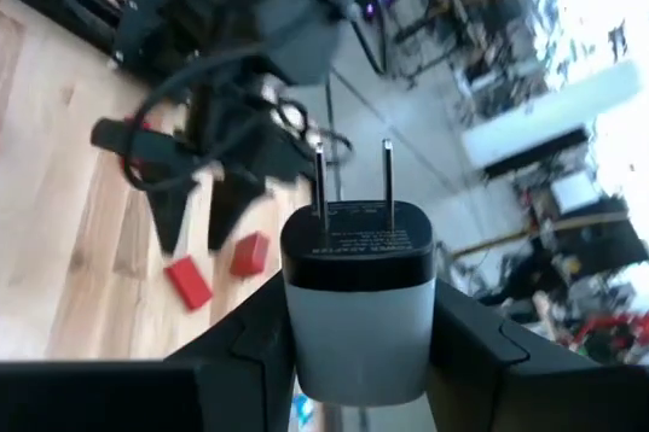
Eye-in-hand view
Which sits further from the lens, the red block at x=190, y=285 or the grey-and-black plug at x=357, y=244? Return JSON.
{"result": "red block"}
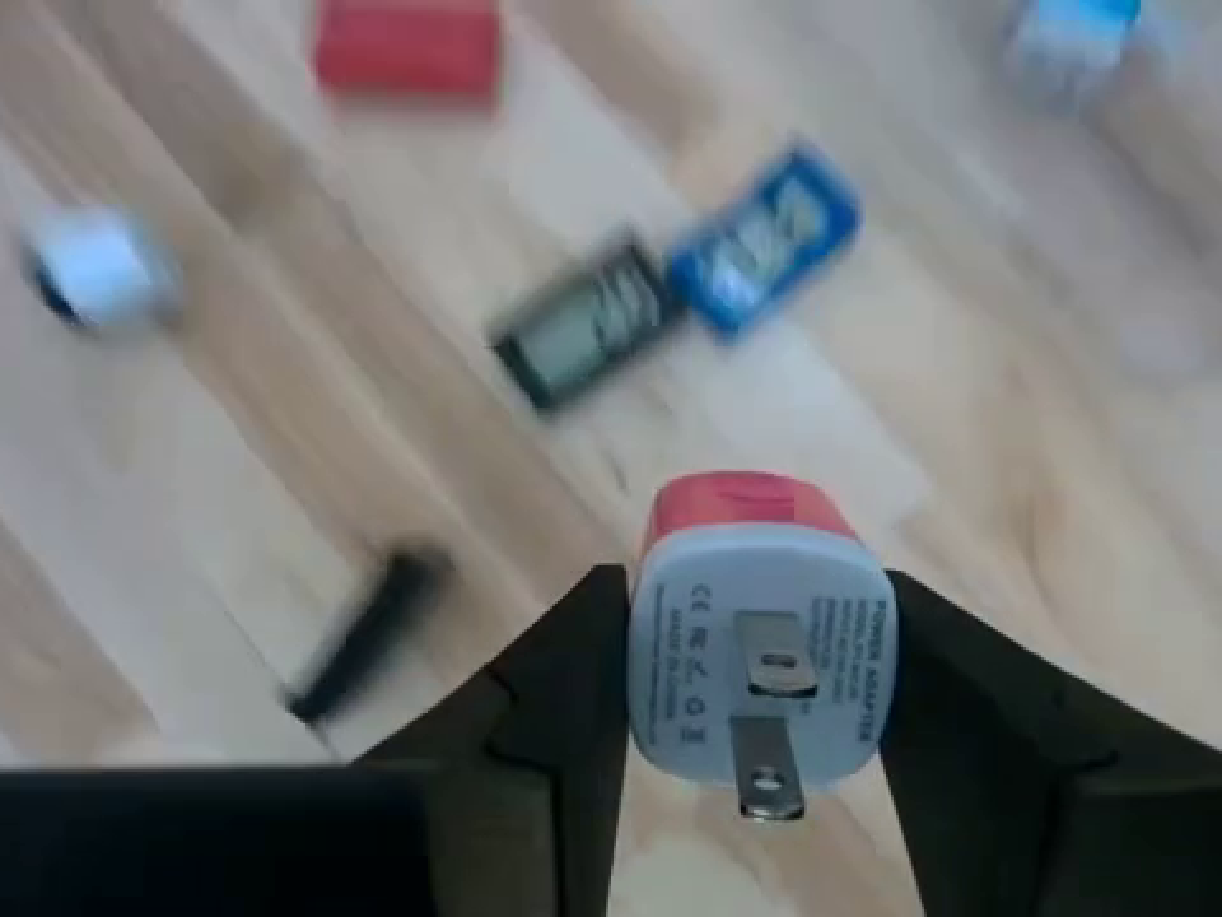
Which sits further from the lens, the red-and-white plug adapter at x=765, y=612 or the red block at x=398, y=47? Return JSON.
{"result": "red block"}
